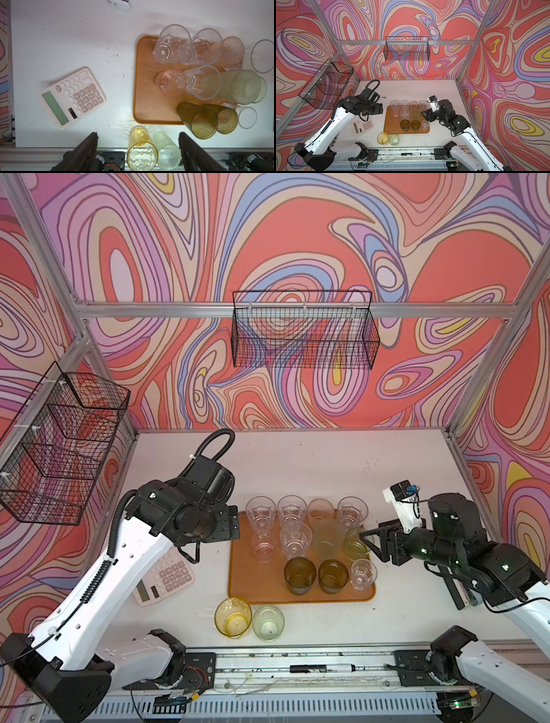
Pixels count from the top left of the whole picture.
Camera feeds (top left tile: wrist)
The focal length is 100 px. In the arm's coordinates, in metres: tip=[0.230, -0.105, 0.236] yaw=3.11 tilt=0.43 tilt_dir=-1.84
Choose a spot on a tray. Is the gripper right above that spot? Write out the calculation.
Tray: pixel (145, 103)
Spot straight below the gripper: (129, 96)
Error right in the image: about 0.055 m
Error up in the image: about -0.023 m
Image right, in the arm's axes = (cos(yaw), sin(yaw)) = (cos(3.11), sin(3.11)) = (-1.000, 0.032)
Image up, in the arm's axes = (-sin(yaw), cos(yaw)) = (-0.032, -1.000)
Move = error right * image right + error up * image up = 0.055 * (-1.000, 0.032) + (-0.023) * (-0.032, -1.000) = (-0.054, 0.025) m
Goal = tip + move = (0.230, -0.105) + (-0.054, 0.025) = (0.176, -0.080) m
Distance to move = sqrt((-0.054)^2 + 0.025^2) = 0.060 m
Lined up (within 0.02 m)? 0.060 >= 0.02, so no
